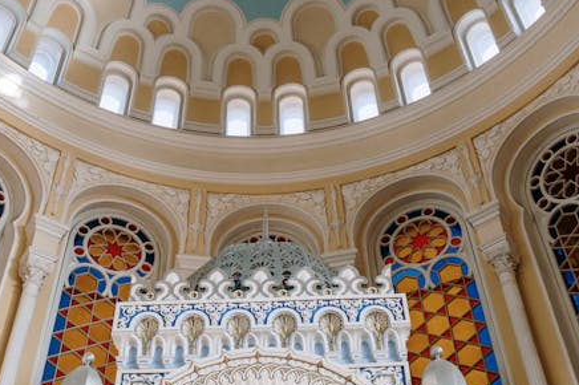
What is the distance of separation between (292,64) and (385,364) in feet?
30.7

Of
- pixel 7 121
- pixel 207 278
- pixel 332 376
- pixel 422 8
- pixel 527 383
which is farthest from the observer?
pixel 422 8

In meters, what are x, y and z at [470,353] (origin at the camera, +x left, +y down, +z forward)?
(-2.43, 2.17, 10.19)

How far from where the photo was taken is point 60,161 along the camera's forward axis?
11815 millimetres

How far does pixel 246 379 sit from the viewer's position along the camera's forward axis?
21.0ft

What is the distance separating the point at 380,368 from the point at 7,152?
7431 mm

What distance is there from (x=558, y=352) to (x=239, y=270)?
163 inches

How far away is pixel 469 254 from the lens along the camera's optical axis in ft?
37.0

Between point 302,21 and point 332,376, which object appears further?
point 302,21

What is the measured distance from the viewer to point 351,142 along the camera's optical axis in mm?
13227

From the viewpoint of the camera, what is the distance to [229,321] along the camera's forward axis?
687cm

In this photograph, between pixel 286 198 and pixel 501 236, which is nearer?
pixel 501 236

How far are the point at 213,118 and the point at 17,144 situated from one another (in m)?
4.05

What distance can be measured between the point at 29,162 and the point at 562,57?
8176 mm

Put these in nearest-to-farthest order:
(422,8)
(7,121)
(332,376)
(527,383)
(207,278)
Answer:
(332,376) → (207,278) → (527,383) → (7,121) → (422,8)

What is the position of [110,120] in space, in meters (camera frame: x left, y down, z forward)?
(3.10, -1.26, 12.76)

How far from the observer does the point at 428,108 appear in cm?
1276

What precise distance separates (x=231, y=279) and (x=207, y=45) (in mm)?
7943

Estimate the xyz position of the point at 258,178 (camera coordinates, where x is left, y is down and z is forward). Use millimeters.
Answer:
(558, -248, 13198)

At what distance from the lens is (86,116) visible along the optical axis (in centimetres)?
1254

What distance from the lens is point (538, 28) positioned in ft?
37.8

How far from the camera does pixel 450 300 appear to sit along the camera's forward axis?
35.8 feet

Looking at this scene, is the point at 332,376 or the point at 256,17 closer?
the point at 332,376
